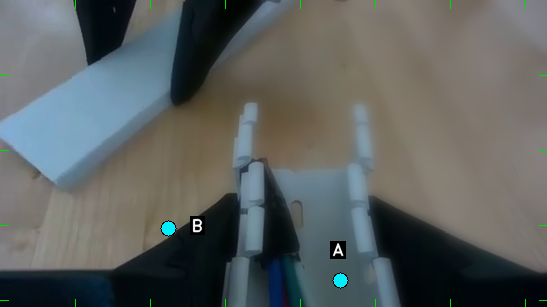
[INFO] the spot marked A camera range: 0.10m.
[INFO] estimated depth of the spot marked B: 0.12m.
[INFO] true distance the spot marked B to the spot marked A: 0.07m.
